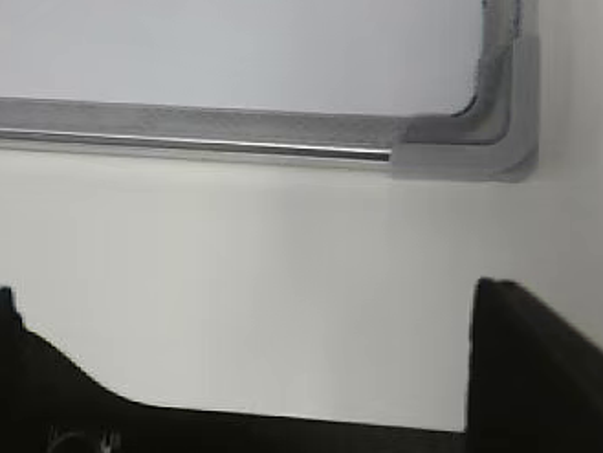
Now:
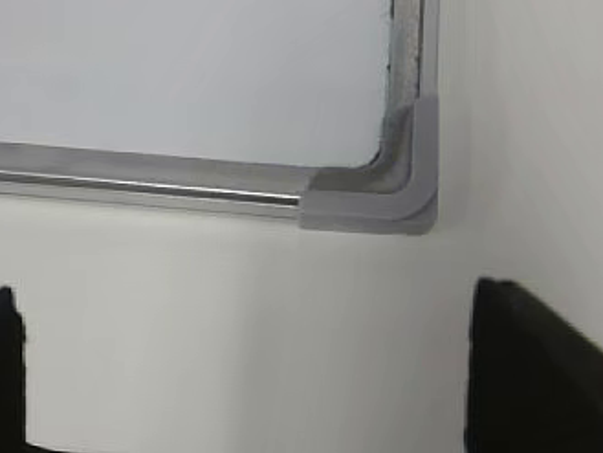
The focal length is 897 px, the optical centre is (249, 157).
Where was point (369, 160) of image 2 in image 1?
[464, 106]
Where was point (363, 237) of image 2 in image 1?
[459, 188]
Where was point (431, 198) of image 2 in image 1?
[532, 149]
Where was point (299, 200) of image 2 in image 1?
[390, 155]
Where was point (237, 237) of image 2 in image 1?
[327, 191]
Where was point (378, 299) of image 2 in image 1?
[477, 253]
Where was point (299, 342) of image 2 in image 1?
[396, 298]
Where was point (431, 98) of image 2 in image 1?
[531, 37]
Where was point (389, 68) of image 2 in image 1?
[484, 3]
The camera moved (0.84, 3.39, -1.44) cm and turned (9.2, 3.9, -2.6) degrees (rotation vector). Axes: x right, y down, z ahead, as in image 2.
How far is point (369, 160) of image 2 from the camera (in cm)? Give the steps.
Same point in image 1: (464, 106)
Lens distortion: small
Corrected for the turn = (464, 106) rotated by (-9.2, -3.9, 2.6) degrees = (400, 259)
Shift in y = 259 - 160 = 99 px
Pixels from centre = 259 - 157 = 102 px
Depth = (focal length · move down - pixels from centre · move ahead) / shift = (897 · 3.39 - 102 · (-1.44)) / 99 = (3040.83 - (-146.88)) / 99 = 3187.71 / 99 = 32.2 cm
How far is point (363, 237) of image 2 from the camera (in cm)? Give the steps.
Same point in image 1: (459, 188)
Lens distortion: small
Corrected for the turn = (459, 188) rotated by (-9.2, -3.9, 2.6) degrees = (394, 341)
Shift in y = 341 - 237 = 104 px
Pixels from centre = 341 - 157 = 184 px
Depth = (focal length · move down - pixels from centre · move ahead) / shift = (897 · 3.39 - 184 · (-1.44)) / 104 = (3040.83 - (-264.96)) / 104 = 3305.79 / 104 = 31.8 cm
